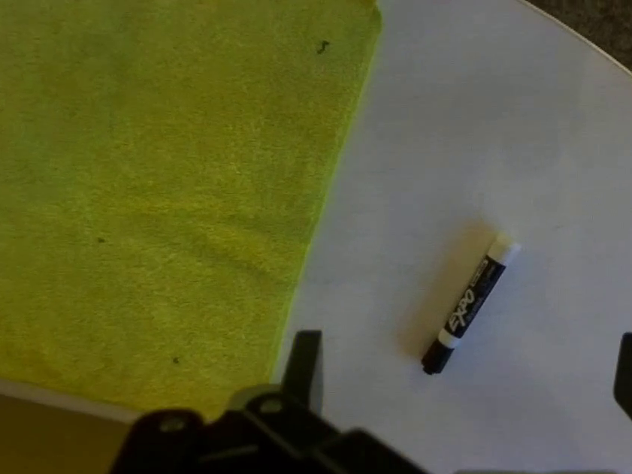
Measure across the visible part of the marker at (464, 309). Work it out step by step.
True size ≈ 12.6 cm
Opposite edges: (427, 373), (508, 238)
Size in the image = sqrt((508 - 427)^2 + (373 - 238)^2) = 157 px
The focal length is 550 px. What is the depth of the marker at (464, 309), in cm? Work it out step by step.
Distance = focal length * true size / size in the image = 550 * 12.6 / 157 = 44.1 cm
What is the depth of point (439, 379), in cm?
45.1
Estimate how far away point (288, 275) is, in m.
0.43
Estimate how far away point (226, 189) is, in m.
0.41
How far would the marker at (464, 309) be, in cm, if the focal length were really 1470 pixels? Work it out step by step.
Distance = focal length * true size / size in the image = 1470 * 12.6 / 157 = 118.0 cm
